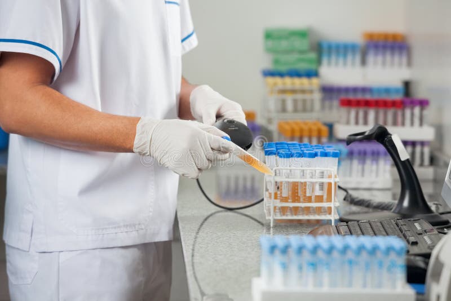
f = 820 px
**Question:** Does the width of the white latex glove at (181, 144) exceed 0.2 m?
**Answer:** no

**Question:** Okay, the purple capped test tube at (416, 112) versus the black handheld barcode scanner at (236, 132): which one's closer to the camera?
**Answer:** black handheld barcode scanner

